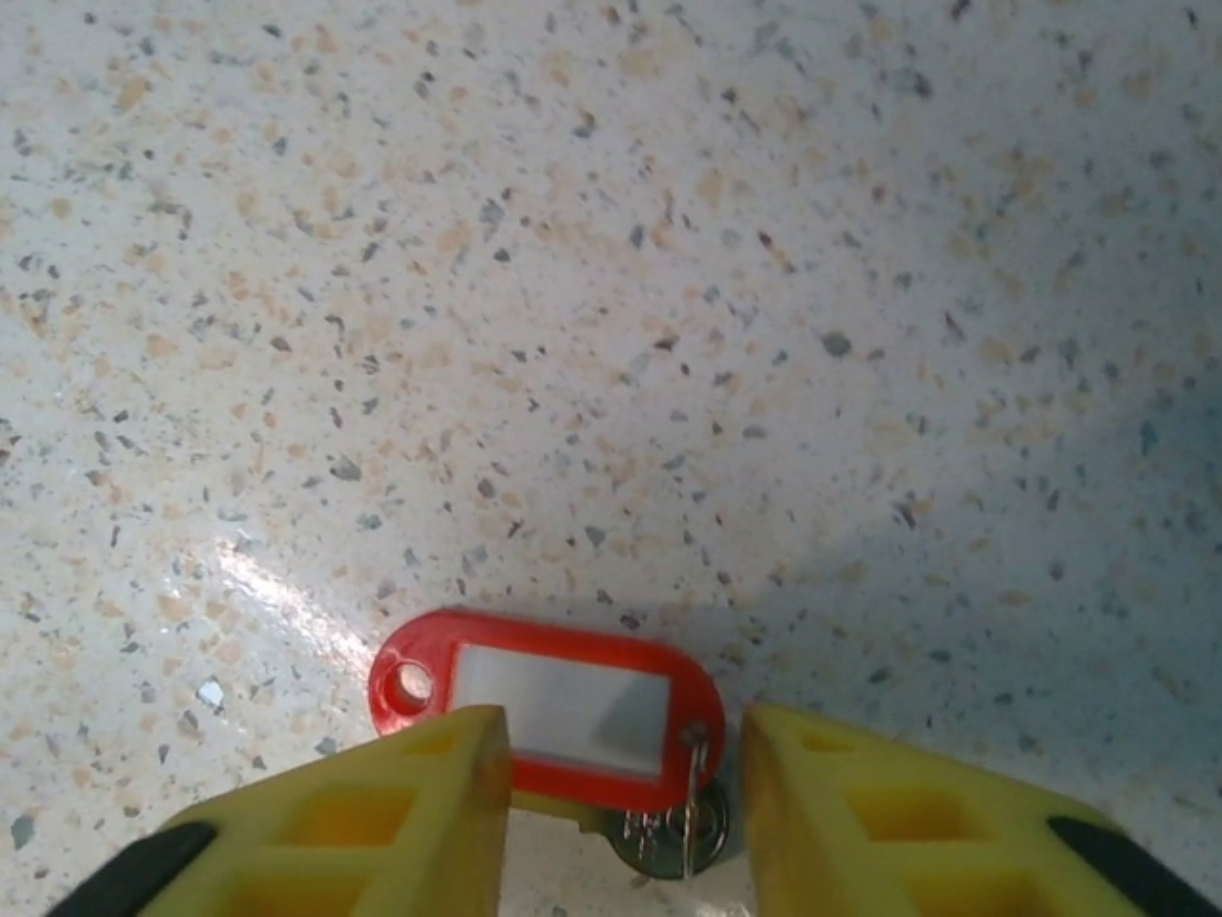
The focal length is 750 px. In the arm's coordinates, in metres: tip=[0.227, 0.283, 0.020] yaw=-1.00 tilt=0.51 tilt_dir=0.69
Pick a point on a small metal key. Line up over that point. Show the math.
Small metal key: at (669, 835)
Where the gripper would land: (628, 724)
Gap right in the image ≈ 0.005 m
Gap up in the image ≈ -0.015 m
Image right, in the arm's axes = (cos(yaw), sin(yaw)) = (cos(-1.00), sin(-1.00)) = (0.540, -0.841)
Image up, in the arm's axes = (-sin(yaw), cos(yaw)) = (0.841, 0.540)
Move = gap right × image right + gap up × image up = 0.005 × (0.540, -0.841) + (-0.015) × (0.841, 0.540) = (-0.010, -0.012) m
Goal = tip + move = (0.227, 0.283) + (-0.010, -0.012) = (0.217, 0.271) m
Distance to move = √((-0.010)² + (-0.012)²) = 0.016 m
Lined up to begin with (within 0.02 m)? 0.016 < 0.02, so yes
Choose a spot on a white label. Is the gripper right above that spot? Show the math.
White label: at (547, 703)
Where the gripper would land: (628, 724)
Gap right in the image ≈ -0.011 m
Gap up in the image ≈ 0.003 m
Image right, in the arm's axes = (cos(yaw), sin(yaw)) = (cos(-1.00), sin(-1.00)) = (0.540, -0.841)
Image up, in the arm's axes = (-sin(yaw), cos(yaw)) = (0.841, 0.540)
Move = gap right × image right + gap up × image up = -0.011 × (0.540, -0.841) + 0.003 × (0.841, 0.540) = (-0.003, 0.011) m
Goal = tip + move = (0.227, 0.283) + (-0.003, 0.011) = (0.224, 0.294) m
Distance to move = √((-0.003)² + 0.011²) = 0.011 m
Lined up (within 0.02 m)? 0.011 < 0.02, so yes
